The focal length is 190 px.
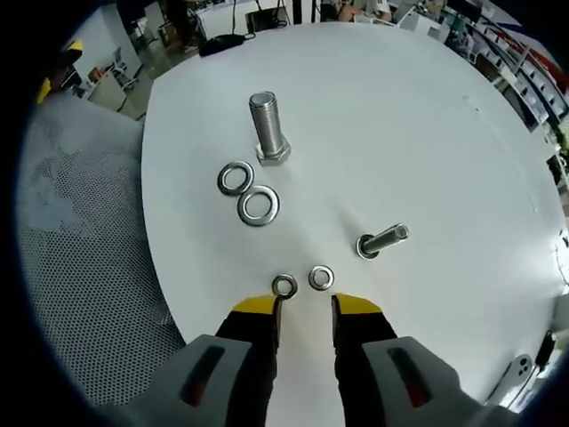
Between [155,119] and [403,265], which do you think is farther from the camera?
[155,119]

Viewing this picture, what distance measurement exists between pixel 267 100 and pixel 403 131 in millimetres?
163

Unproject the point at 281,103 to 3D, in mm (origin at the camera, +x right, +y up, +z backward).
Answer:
(-22, 130, -196)

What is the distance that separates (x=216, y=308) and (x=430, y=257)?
19.1cm

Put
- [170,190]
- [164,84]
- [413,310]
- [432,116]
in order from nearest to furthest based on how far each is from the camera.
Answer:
[413,310] → [170,190] → [432,116] → [164,84]

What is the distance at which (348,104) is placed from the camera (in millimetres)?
195

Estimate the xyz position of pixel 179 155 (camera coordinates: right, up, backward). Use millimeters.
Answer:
(-140, 67, -178)

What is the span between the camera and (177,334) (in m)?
0.12

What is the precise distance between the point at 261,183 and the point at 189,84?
0.894ft

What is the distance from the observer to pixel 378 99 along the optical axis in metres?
0.20

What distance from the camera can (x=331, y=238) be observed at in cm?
14.6

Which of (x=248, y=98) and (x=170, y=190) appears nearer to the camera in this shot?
(x=170, y=190)

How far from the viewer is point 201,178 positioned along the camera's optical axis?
0.17 meters

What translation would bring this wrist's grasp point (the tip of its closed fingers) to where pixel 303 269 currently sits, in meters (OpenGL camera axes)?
(-0.008, 0.012, -0.011)

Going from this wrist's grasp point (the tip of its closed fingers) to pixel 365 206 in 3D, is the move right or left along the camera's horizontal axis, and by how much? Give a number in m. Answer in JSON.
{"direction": "right", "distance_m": 0.045}

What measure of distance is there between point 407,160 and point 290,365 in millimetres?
220

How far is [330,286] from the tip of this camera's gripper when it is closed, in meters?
0.01

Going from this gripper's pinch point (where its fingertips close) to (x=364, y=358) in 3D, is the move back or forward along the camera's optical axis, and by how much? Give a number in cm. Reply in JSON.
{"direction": "back", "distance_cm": 7.8}

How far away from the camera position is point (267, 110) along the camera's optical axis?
0.11m

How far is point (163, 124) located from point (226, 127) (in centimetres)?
12.4

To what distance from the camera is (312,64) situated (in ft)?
0.76

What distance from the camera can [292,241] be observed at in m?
0.14

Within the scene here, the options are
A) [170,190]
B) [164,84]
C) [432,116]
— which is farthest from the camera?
[164,84]

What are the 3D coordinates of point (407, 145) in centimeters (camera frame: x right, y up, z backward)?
(12.0, 7.5, -17.5)

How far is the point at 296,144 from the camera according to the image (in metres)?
0.17

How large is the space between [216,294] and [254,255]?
4.7cm

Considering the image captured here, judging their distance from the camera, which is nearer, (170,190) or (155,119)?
(170,190)
